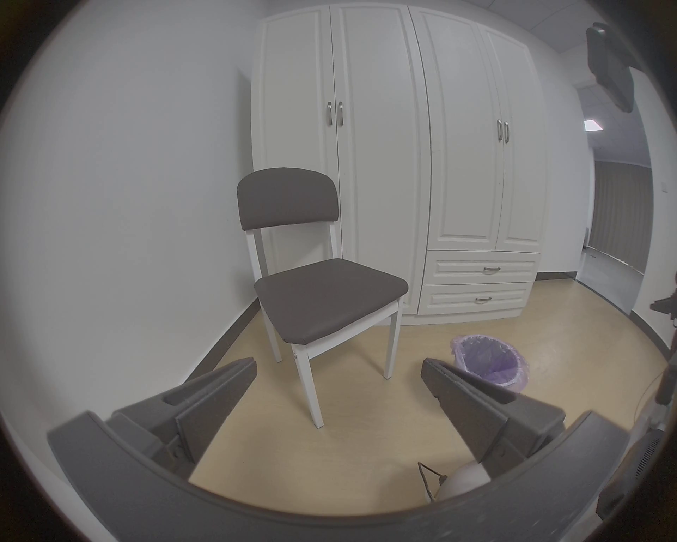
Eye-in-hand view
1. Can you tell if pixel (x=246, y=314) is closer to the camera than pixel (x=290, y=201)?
no
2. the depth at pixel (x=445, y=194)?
70 cm
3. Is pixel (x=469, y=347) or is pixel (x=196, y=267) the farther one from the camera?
pixel (x=196, y=267)
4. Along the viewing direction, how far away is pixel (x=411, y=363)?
73 cm
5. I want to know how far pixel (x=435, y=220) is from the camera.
75 cm
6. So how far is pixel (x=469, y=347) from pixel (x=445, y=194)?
63 cm
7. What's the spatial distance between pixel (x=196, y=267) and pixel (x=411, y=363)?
104 cm
